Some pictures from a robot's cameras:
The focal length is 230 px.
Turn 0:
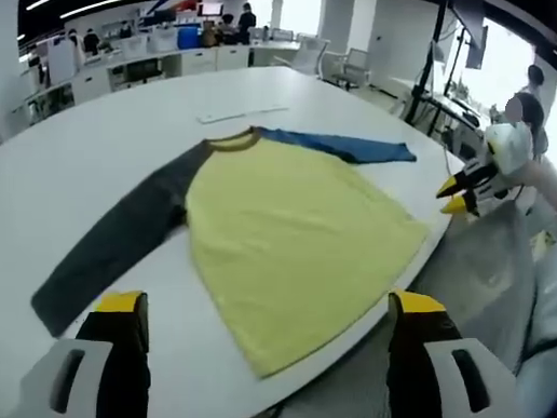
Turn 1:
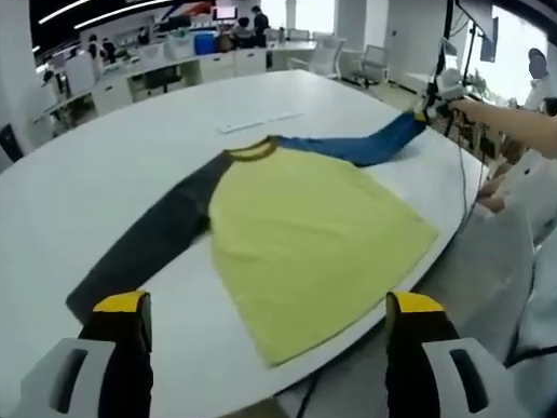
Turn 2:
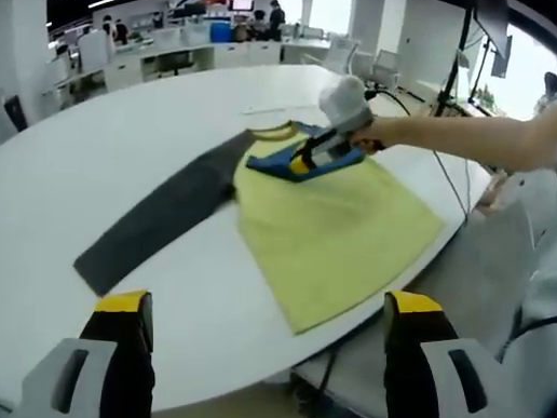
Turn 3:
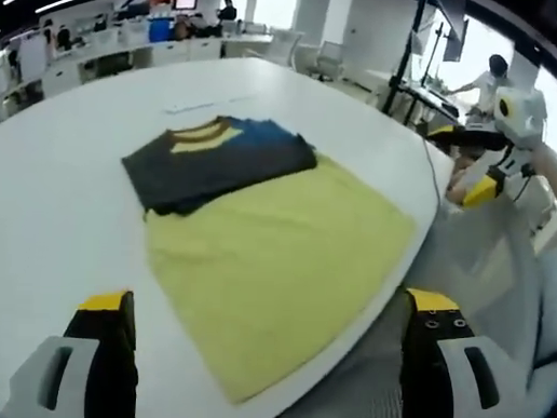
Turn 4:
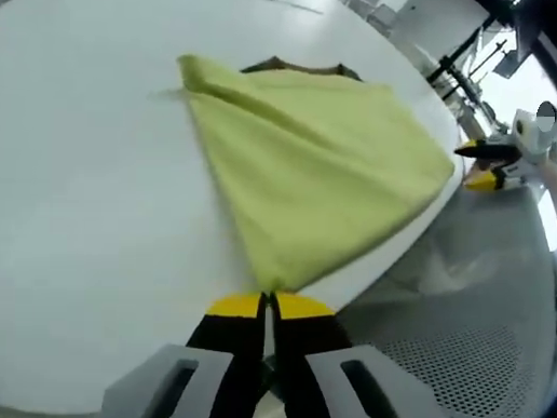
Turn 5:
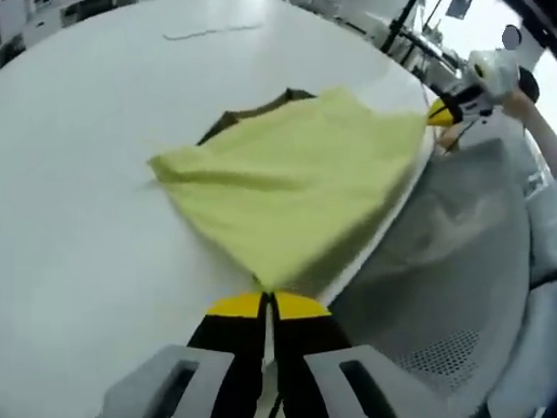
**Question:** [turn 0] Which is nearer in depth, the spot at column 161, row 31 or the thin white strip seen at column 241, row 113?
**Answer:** thin white strip seen at column 241, row 113

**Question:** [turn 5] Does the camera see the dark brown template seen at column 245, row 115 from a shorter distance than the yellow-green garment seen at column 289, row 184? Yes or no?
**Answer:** no

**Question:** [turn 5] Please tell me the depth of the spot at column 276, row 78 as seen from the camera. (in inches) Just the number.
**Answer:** 14.3

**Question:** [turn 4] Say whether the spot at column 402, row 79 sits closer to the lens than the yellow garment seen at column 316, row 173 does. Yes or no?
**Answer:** no

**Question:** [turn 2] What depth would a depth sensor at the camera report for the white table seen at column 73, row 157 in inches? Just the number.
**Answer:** 16.4

